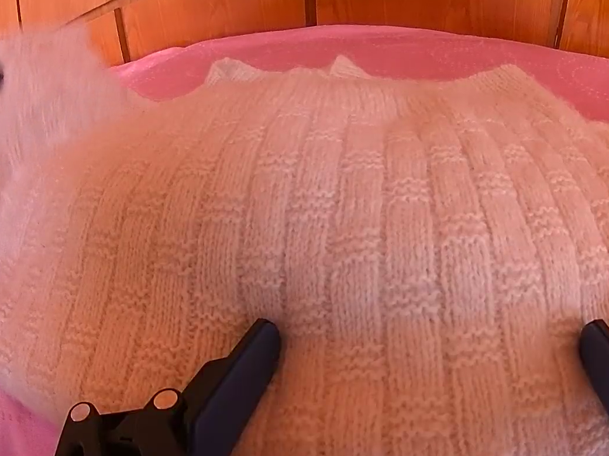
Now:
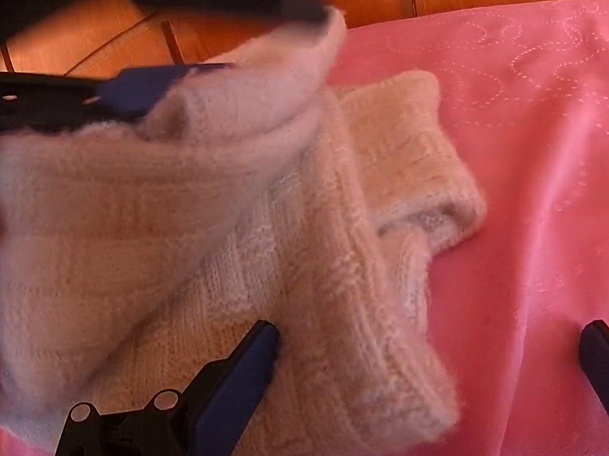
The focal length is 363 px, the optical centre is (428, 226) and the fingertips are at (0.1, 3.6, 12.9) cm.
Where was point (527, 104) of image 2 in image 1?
out of view
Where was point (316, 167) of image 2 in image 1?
out of view
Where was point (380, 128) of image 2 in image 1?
out of view
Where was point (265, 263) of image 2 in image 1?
[604, 286]
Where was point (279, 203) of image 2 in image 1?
out of view
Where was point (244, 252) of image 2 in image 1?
[583, 269]
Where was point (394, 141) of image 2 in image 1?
out of view
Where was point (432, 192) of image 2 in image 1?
out of view
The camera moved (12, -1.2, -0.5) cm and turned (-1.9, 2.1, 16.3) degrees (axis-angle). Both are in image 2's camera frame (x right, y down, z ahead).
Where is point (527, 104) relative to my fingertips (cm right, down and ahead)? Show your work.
In image 1: out of view, so can't triangulate
Depth ≈ 22.2 cm
Right of the camera ≈ 6.5 cm
Down from the camera ≈ -7.9 cm
Offset = (right, down, depth) - fingertips = (6.5, -7.9, 22.2) - (0.1, 3.6, 12.9) = (6.4, -11.5, 9.3) cm
Is that point where the fingertips would close? no
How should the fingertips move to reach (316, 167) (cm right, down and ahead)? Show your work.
In image 1: out of view, so can't triangulate
Depth ≈ 13.1 cm
Right of the camera ≈ -4.2 cm
Down from the camera ≈ -2.2 cm
Offset = (right, down, depth) - fingertips = (-4.2, -2.2, 13.1) - (0.1, 3.6, 12.9) = (-4.3, -5.8, 0.2) cm
Is that point where the fingertips would close? no
